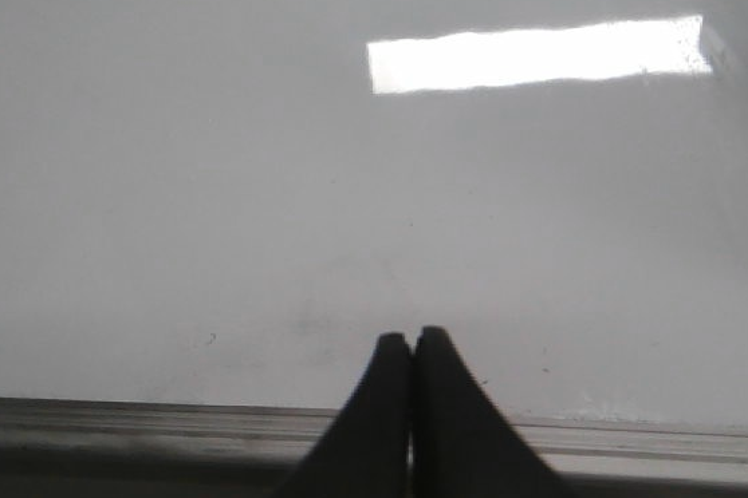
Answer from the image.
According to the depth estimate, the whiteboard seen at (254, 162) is 11 in from the camera.
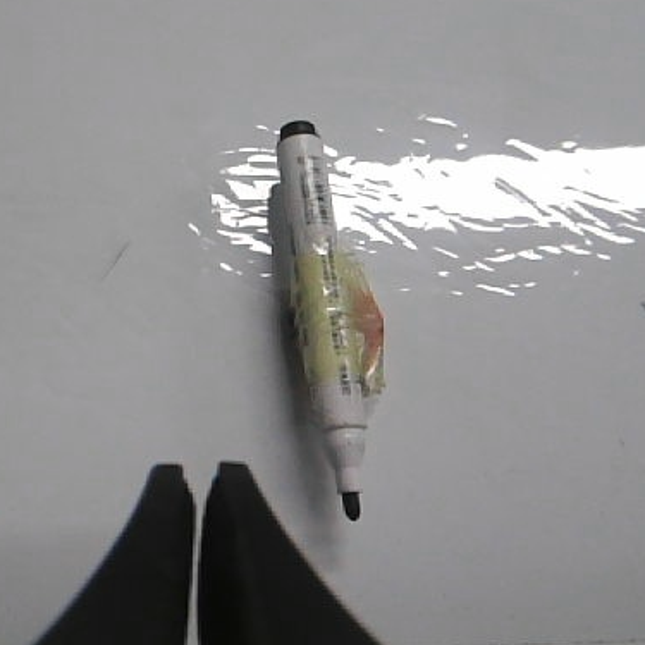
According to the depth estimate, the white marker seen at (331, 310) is 10 in from the camera.
